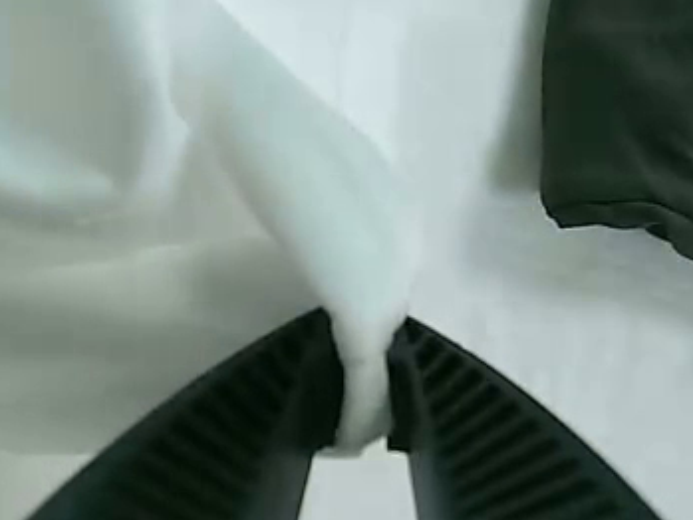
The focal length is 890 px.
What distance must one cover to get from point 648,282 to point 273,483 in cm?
15.9

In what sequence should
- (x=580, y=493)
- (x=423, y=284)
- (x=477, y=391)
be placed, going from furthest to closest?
(x=423, y=284), (x=477, y=391), (x=580, y=493)

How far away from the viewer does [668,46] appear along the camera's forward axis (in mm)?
211

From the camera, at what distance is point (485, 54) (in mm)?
233

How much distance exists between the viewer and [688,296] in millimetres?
235

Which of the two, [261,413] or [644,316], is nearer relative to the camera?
[261,413]

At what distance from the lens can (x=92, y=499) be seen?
0.309 feet

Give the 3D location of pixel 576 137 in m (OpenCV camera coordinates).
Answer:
(0.056, -0.030, 0.213)

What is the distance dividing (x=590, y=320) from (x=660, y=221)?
4.1 centimetres

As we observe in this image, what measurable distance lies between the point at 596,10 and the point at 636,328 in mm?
83

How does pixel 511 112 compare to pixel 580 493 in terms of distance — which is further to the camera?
pixel 511 112

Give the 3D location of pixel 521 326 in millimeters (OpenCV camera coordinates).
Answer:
(45, 17, 229)

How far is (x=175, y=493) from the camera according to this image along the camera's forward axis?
9.7 cm

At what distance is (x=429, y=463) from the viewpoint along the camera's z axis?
0.343 feet

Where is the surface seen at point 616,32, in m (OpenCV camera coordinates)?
(0.067, -0.056, 0.215)

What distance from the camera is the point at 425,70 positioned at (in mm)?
231

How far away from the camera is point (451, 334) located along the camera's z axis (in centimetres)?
22.6

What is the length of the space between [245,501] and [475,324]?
0.138 metres

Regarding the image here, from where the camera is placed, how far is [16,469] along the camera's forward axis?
0.694 feet

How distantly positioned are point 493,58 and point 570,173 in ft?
0.142

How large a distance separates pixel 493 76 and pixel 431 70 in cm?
1.7

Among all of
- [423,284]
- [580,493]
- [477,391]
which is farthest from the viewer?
[423,284]

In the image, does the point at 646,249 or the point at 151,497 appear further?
the point at 646,249
